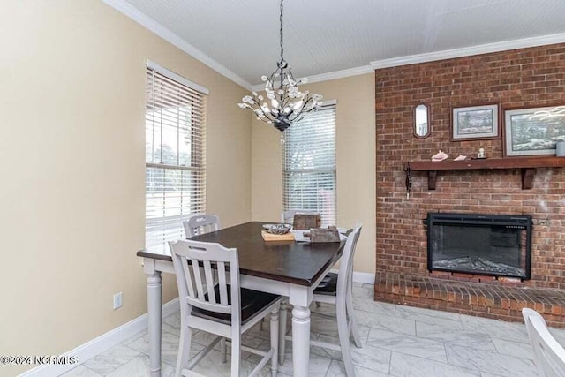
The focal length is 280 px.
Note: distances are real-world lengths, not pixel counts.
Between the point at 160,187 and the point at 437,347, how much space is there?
2814 mm

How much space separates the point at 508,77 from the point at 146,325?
14.6 feet

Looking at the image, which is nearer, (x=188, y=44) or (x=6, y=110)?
(x=6, y=110)

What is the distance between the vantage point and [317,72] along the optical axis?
375cm

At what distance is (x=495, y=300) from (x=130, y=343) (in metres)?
3.33

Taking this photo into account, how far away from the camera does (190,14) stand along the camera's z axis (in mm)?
2479

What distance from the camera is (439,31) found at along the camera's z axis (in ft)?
9.09

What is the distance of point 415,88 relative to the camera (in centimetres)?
335

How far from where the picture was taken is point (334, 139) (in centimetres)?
381

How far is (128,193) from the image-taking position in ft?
7.79

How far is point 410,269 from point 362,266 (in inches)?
22.4

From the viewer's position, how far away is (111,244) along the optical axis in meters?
2.24

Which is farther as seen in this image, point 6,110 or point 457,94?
point 457,94

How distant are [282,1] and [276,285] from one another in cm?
223

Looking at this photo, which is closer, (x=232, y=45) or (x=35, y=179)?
(x=35, y=179)

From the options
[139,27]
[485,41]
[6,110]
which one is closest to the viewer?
[6,110]

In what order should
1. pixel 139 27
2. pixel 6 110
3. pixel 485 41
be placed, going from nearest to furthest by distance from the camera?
pixel 6 110 → pixel 139 27 → pixel 485 41

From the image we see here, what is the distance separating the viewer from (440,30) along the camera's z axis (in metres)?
2.76

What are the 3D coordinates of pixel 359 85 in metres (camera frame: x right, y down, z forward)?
(1.02, -1.36, 3.65)

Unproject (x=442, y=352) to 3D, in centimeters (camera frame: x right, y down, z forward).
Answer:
(123, 126, 213)

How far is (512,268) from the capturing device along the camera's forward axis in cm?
297

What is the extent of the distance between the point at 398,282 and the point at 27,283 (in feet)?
10.6

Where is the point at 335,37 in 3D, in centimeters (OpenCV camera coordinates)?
(55, -157, 287)
